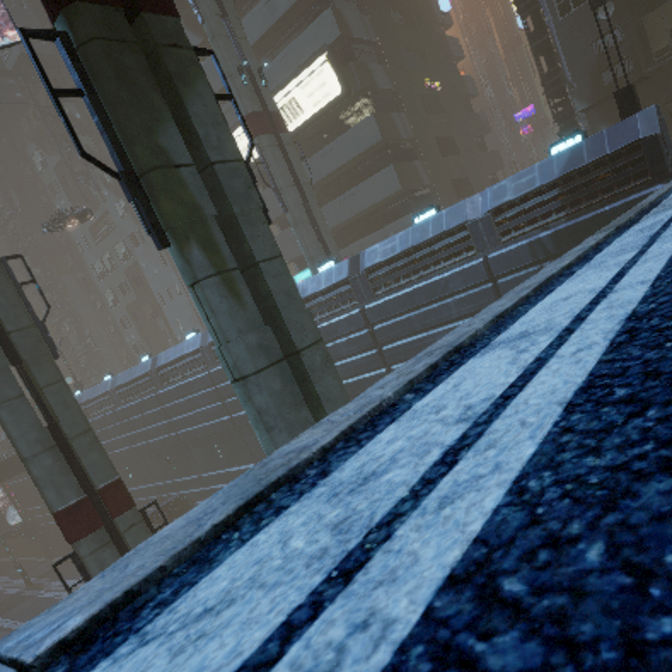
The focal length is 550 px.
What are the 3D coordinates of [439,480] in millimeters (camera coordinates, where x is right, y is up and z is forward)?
(220, -307, 1110)

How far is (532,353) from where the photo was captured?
183 centimetres

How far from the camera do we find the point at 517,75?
63972 millimetres

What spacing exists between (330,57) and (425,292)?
19.0m

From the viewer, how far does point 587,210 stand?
1744cm

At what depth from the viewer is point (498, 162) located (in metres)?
45.7

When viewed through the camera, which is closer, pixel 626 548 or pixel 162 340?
pixel 626 548

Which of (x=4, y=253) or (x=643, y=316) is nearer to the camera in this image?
(x=643, y=316)

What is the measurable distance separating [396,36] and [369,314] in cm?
2388

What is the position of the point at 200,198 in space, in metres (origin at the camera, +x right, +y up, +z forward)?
(-2.24, 2.24, 9.76)

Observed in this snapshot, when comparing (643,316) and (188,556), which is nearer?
(188,556)

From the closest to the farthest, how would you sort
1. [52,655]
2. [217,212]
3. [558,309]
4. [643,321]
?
[52,655], [643,321], [558,309], [217,212]

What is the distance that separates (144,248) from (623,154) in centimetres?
4724

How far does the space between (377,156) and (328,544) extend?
36.6 m

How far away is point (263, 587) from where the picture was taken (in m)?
0.98

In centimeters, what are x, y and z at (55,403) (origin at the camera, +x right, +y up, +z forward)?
(-861, -220, 1750)

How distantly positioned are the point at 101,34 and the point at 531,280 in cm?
848

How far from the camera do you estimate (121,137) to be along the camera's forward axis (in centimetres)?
937

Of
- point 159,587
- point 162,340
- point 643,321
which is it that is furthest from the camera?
point 162,340

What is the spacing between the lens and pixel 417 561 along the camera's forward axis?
0.82 meters

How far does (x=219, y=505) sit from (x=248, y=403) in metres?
8.16

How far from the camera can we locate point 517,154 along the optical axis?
61447mm

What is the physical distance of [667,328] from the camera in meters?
1.45
